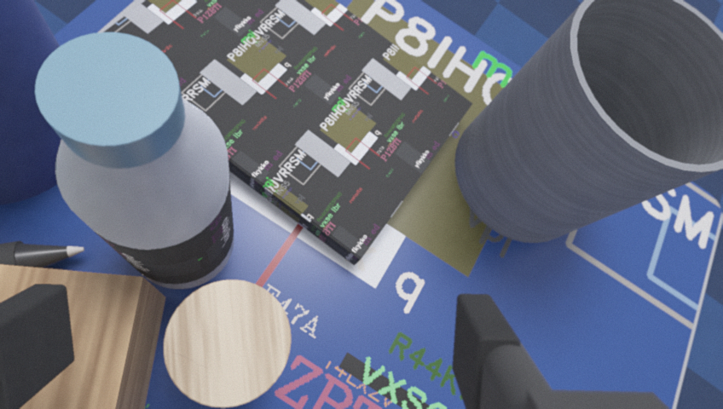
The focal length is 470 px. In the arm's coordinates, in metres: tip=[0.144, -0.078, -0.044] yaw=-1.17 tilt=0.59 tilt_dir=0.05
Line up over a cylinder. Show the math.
Cylinder: at (227, 343)
Where the gripper would land: (259, 336)
Offset right in the image: about -0.010 m
Offset up in the image: about -0.002 m
Image right, in the arm's axes = (cos(yaw), sin(yaw)) = (cos(-1.17), sin(-1.17)) = (0.390, -0.921)
Image up, in the arm's axes = (-sin(yaw), cos(yaw)) = (0.921, 0.390)
Move = offset right * image right + offset up * image up = -0.010 * (0.390, -0.921) + (-0.002) * (0.921, 0.390) = (-0.006, 0.008) m
Target = tip + move = (0.144, -0.078) + (-0.006, 0.008) = (0.138, -0.070) m
Distance to move = sqrt((-0.006)^2 + 0.008^2) = 0.010 m
Lined up before the move (within 0.02 m)? 0.010 < 0.02, so yes
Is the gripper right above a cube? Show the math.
Cube: at (100, 336)
Where the gripper would land: (259, 336)
Offset right in the image: about -0.055 m
Offset up in the image: about -0.001 m
Image right, in the arm's axes = (cos(yaw), sin(yaw)) = (cos(-1.17), sin(-1.17)) = (0.390, -0.921)
Image up, in the arm's axes = (-sin(yaw), cos(yaw)) = (0.921, 0.390)
Move = offset right * image right + offset up * image up = -0.055 * (0.390, -0.921) + (-0.001) * (0.921, 0.390) = (-0.022, 0.050) m
Target = tip + move = (0.144, -0.078) + (-0.022, 0.050) = (0.122, -0.028) m
Distance to move = sqrt((-0.022)^2 + 0.050^2) = 0.055 m
Lined up (within 0.02 m)? 0.055 >= 0.02, so no
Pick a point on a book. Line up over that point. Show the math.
Book: at (307, 106)
Where the gripper would land: (259, 336)
Offset right in the image: about 0.016 m
Offset up in the image: about 0.128 m
Image right, in the arm's axes = (cos(yaw), sin(yaw)) = (cos(-1.17), sin(-1.17)) = (0.390, -0.921)
Image up, in the arm's axes = (-sin(yaw), cos(yaw)) = (0.921, 0.390)
Move = offset right * image right + offset up * image up = 0.016 * (0.390, -0.921) + 0.128 * (0.921, 0.390) = (0.124, 0.035) m
Target = tip + move = (0.144, -0.078) + (0.124, 0.035) = (0.268, -0.043) m
Distance to move = sqrt(0.124^2 + 0.035^2) = 0.129 m
Lined up before the move (within 0.02 m)? 0.129 >= 0.02, so no
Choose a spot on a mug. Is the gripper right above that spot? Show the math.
Mug: at (568, 142)
Where the gripper would land: (259, 336)
Offset right in the image: about 0.119 m
Offset up in the image: about 0.083 m
Image right, in the arm's axes = (cos(yaw), sin(yaw)) = (cos(-1.17), sin(-1.17)) = (0.390, -0.921)
Image up, in the arm's axes = (-sin(yaw), cos(yaw)) = (0.921, 0.390)
Move = offset right * image right + offset up * image up = 0.119 * (0.390, -0.921) + 0.083 * (0.921, 0.390) = (0.123, -0.077) m
Target = tip + move = (0.144, -0.078) + (0.123, -0.077) = (0.267, -0.155) m
Distance to move = sqrt(0.123^2 + (-0.077)^2) = 0.145 m
Lined up (within 0.02 m)? 0.145 >= 0.02, so no
